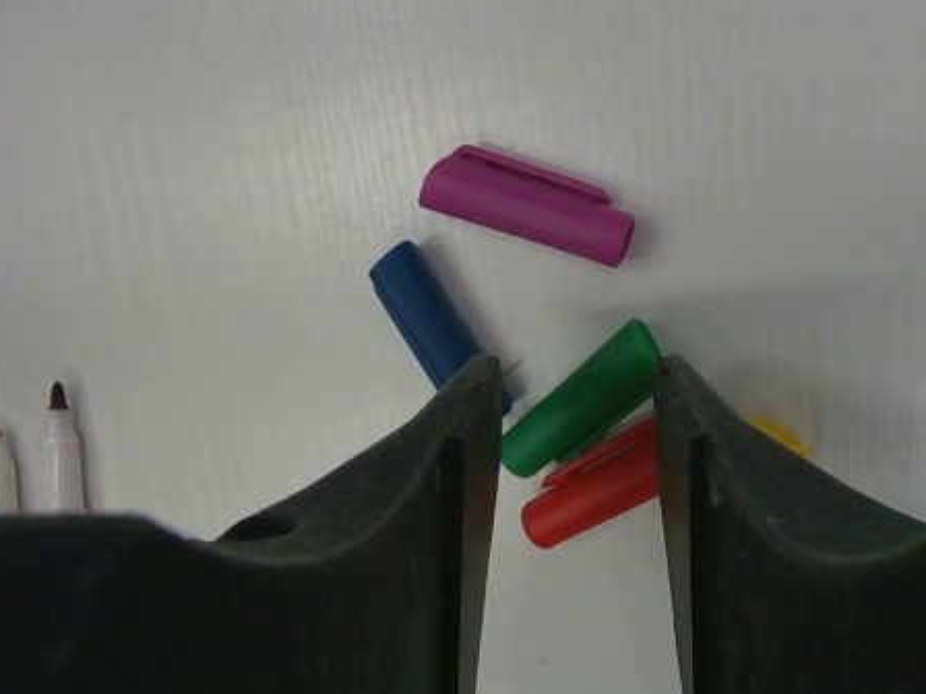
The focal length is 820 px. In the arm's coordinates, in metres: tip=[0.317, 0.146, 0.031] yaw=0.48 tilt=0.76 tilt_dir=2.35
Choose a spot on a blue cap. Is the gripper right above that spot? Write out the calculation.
Blue cap: at (410, 292)
Where the gripper would land: (592, 357)
Error right in the image ≈ -0.038 m
Error up in the image ≈ 0.012 m
Image right, in the arm's axes = (cos(yaw), sin(yaw)) = (cos(0.48), sin(0.48)) = (0.887, 0.462)
Image up, in the arm's axes = (-sin(yaw), cos(yaw)) = (-0.462, 0.887)
Move = error right × image right + error up × image up = -0.038 × (0.887, 0.462) + 0.012 × (-0.462, 0.887) = (-0.039, -0.007) m
Target = tip + move = (0.317, 0.146) + (-0.039, -0.007) = (0.278, 0.139) m
Distance to move = √((-0.039)² + (-0.007)²) = 0.040 m
Lined up (within 0.02 m)? 0.040 ≥ 0.02, so no
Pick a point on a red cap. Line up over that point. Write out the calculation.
Red cap: at (612, 478)
Where the gripper would land: (592, 357)
Error right in the image ≈ 0.004 m
Error up in the image ≈ -0.026 m
Image right, in the arm's axes = (cos(yaw), sin(yaw)) = (cos(0.48), sin(0.48)) = (0.887, 0.462)
Image up, in the arm's axes = (-sin(yaw), cos(yaw)) = (-0.462, 0.887)
Move = error right × image right + error up × image up = 0.004 × (0.887, 0.462) + (-0.026) × (-0.462, 0.887) = (0.016, -0.021) m
Target = tip + move = (0.317, 0.146) + (0.016, -0.021) = (0.333, 0.125) m
Distance to move = √(0.016² + (-0.021)²) = 0.026 m
Lined up before the move (within 0.02 m)? 0.026 ≥ 0.02, so no
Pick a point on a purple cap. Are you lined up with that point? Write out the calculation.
Purple cap: at (478, 184)
Where the gripper would land: (592, 357)
Error right in the image ≈ -0.022 m
Error up in the image ≈ 0.034 m
Image right, in the arm's axes = (cos(yaw), sin(yaw)) = (cos(0.48), sin(0.48)) = (0.887, 0.462)
Image up, in the arm's axes = (-sin(yaw), cos(yaw)) = (-0.462, 0.887)
Move = error right × image right + error up × image up = -0.022 × (0.887, 0.462) + 0.034 × (-0.462, 0.887) = (-0.035, 0.020) m
Target = tip + move = (0.317, 0.146) + (-0.035, 0.020) = (0.282, 0.166) m
Distance to move = √((-0.035)² + 0.020²) = 0.040 m
Lined up (within 0.02 m)? 0.040 ≥ 0.02, so no
